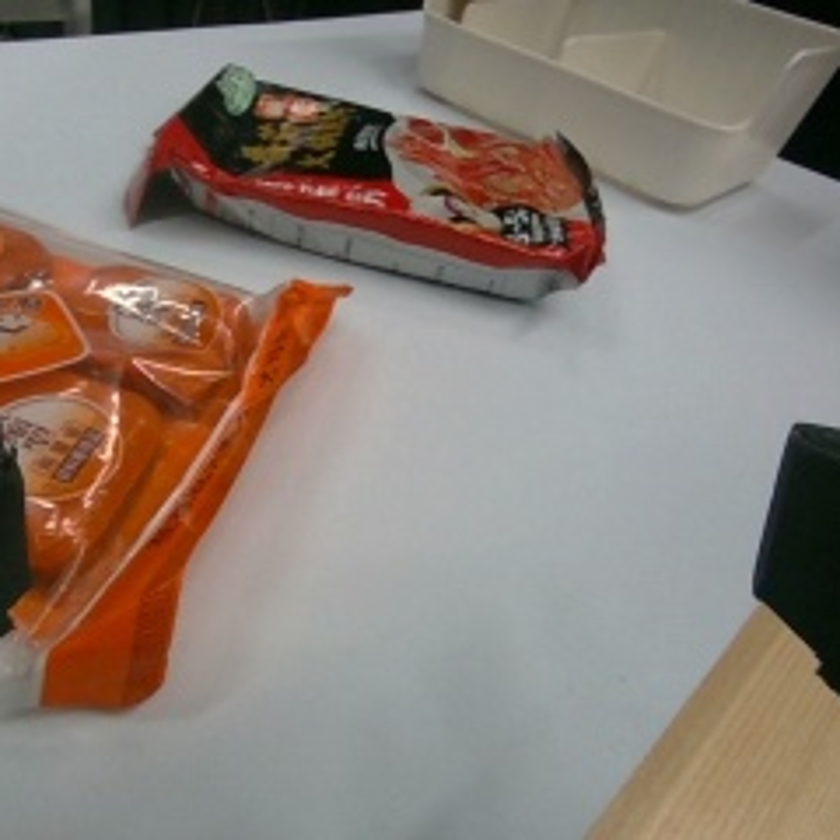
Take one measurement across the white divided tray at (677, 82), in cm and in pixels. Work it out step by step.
Actual size: about 20.7 cm
Edge pixels: (453, 103), (810, 103)
Apparent size = 810 - 453 = 357 px
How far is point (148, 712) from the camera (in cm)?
16.7
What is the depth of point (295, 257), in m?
0.327
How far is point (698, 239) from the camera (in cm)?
41.3
